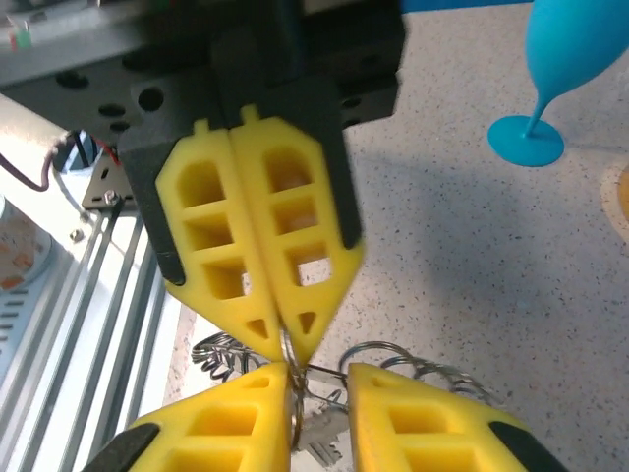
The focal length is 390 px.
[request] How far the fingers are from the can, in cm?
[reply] Approximately 35.5 centimetres.
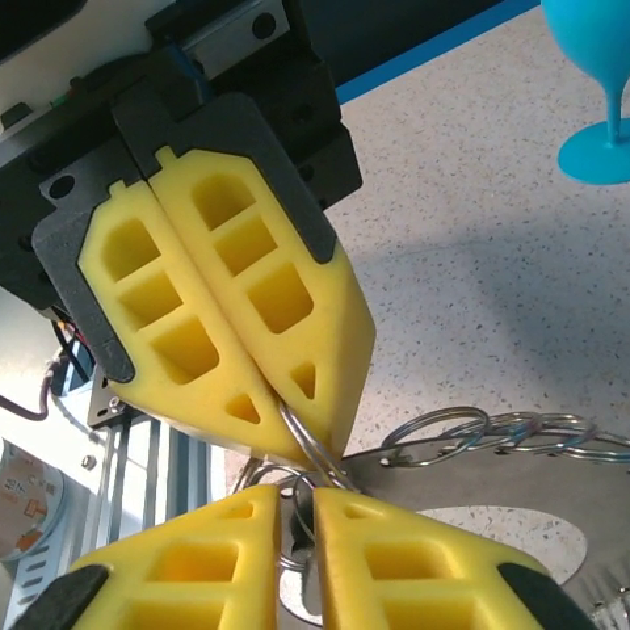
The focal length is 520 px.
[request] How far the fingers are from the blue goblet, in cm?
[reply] Approximately 33.4 centimetres.
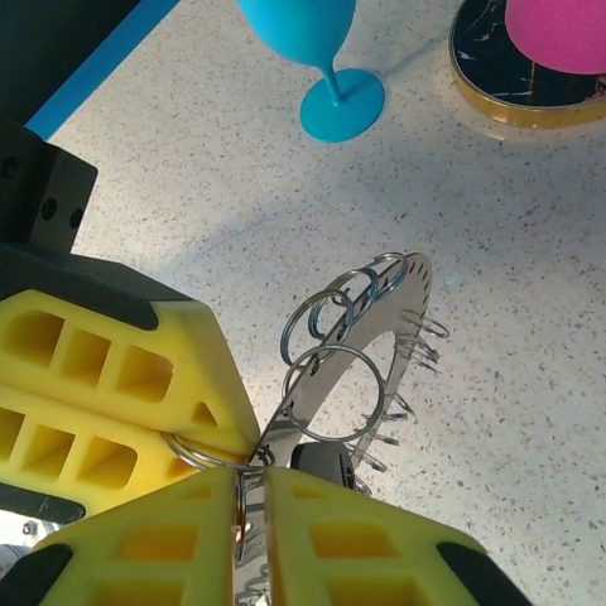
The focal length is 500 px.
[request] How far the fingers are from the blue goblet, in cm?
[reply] Approximately 31.5 centimetres.
